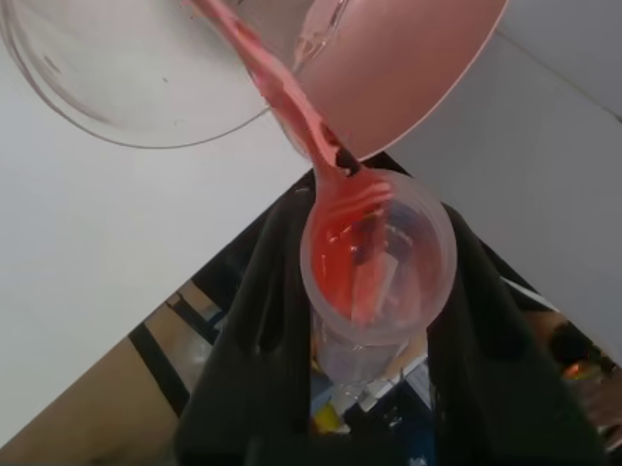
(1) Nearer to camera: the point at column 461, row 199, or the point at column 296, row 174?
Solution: The point at column 296, row 174
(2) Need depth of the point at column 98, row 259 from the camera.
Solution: 302 mm
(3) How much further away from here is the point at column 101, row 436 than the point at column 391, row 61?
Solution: 2096 mm
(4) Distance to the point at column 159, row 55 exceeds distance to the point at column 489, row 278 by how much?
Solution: 131 mm
